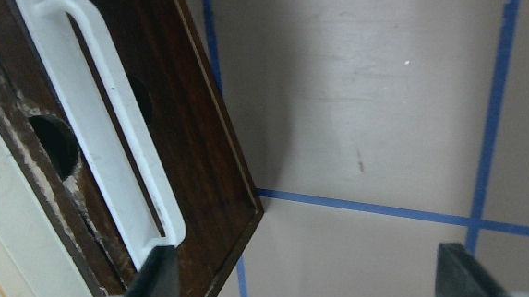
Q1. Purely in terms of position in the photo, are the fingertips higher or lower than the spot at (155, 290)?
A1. higher

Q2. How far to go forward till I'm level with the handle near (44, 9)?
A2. 88 mm

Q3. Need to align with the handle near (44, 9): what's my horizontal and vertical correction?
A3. left: 136 mm, up: 94 mm

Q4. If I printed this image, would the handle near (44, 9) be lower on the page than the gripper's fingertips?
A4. no

